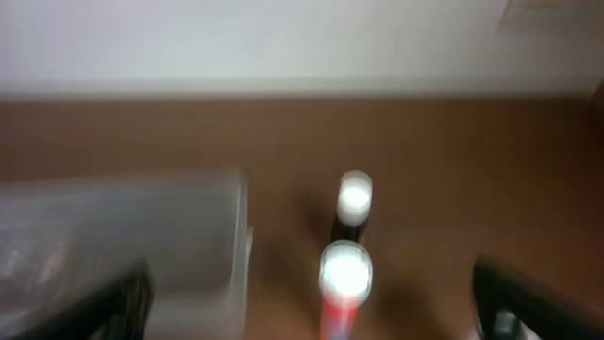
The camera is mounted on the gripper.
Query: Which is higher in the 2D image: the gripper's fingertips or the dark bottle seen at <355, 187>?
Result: In the 2D image, the dark bottle seen at <355, 187> appears higher than the gripper's fingertips.
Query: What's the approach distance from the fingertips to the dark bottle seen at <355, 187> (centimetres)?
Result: 18.0 centimetres along the approach axis.
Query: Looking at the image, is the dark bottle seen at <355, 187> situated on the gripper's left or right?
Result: Right!
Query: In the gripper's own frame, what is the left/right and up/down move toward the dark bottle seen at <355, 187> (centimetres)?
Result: The gripper should go 5.1 centimetres to the right and 6.3 centimetres down.
